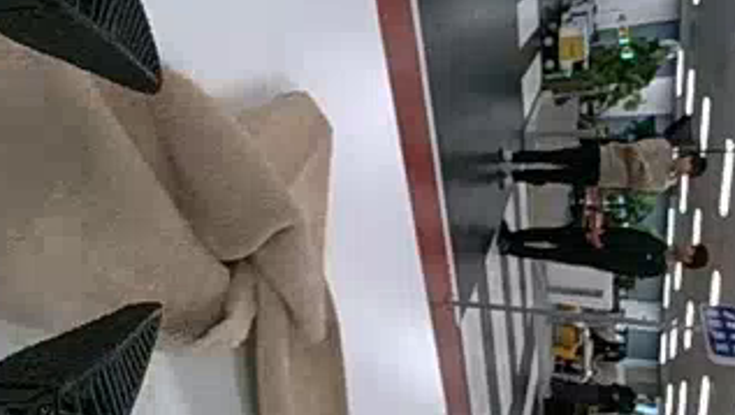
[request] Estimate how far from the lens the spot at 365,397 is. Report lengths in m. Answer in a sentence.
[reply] In camera coordinates, the spot at 365,397 has a depth of 0.576 meters.
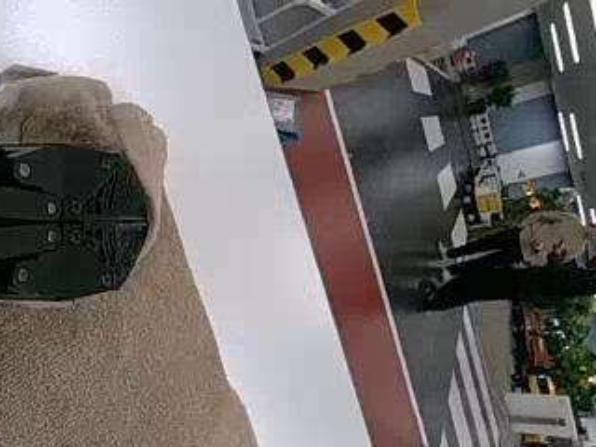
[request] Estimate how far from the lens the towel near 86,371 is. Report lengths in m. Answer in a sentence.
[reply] In camera coordinates, the towel near 86,371 has a depth of 0.193 meters.
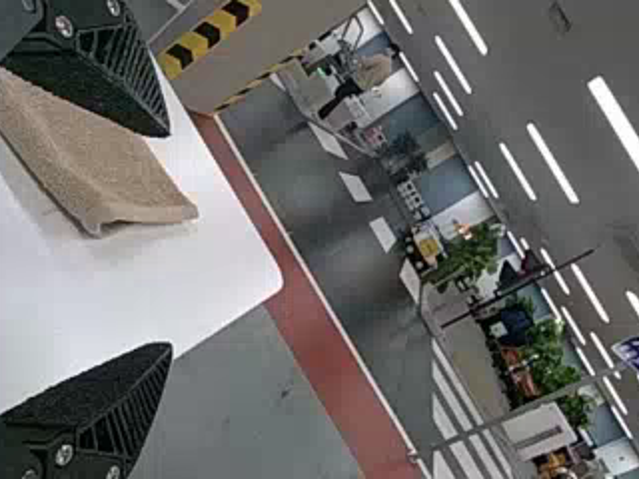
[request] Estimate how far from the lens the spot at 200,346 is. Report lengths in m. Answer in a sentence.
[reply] In camera coordinates, the spot at 200,346 has a depth of 1.733 meters.
